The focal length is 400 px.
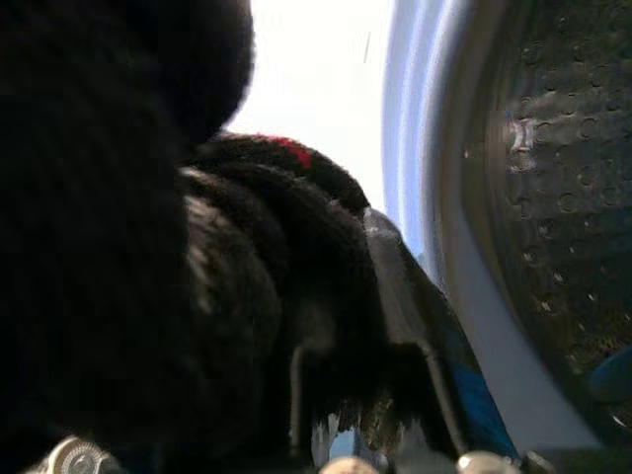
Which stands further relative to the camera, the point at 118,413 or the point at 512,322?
the point at 512,322

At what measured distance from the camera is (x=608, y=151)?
387 mm

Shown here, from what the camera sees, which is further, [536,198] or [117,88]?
[536,198]

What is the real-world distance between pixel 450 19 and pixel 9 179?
0.901 feet

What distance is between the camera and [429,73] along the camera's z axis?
10.92 inches

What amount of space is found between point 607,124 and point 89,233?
0.465 m

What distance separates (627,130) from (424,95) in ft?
0.796

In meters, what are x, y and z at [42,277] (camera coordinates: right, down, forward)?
(-0.043, 0.007, 0.062)

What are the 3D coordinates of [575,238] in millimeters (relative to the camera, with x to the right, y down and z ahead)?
(253, 5, 389)

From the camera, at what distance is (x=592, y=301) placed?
1.248ft

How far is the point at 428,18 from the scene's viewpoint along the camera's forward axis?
25.4 cm

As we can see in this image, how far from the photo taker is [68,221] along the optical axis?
0.065 metres

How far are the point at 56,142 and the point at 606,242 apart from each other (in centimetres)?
45.6

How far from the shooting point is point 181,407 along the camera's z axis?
0.244ft

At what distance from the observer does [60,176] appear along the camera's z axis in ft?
0.214

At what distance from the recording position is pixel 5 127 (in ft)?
0.202

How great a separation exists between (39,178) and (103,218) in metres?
0.011

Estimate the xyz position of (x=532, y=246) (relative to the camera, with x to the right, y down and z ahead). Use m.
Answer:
(0.211, 0.013, 0.388)

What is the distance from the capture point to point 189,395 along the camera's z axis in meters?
0.074

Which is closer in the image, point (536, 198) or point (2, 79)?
point (2, 79)
